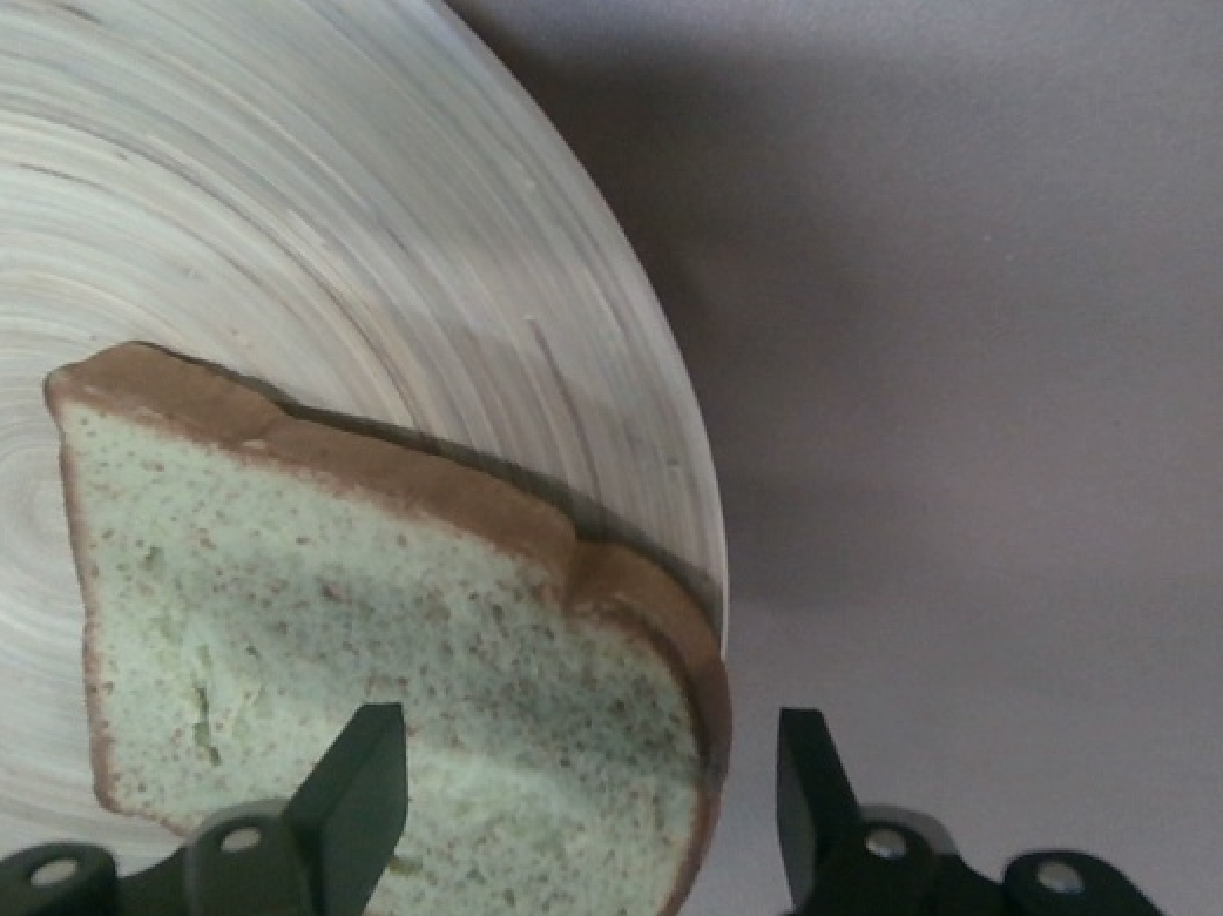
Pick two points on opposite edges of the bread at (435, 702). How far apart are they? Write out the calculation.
Real size ≈ 13.8 cm
Edge pixels: (73, 547), (711, 821)
Size in pixels = √((711 - 73)² + (821 - 547)²) = 694 px
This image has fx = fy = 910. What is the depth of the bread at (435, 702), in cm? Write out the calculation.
Distance = focal length × real size / size in pixels = 910 × 13.8 / 694 = 18.1 cm
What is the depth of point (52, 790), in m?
0.24
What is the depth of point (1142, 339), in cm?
18.6
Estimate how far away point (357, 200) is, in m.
0.16
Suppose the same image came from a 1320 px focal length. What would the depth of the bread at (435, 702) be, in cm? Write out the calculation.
Distance = focal length × real size / size in pixels = 1320 × 13.8 / 694 = 26.2 cm
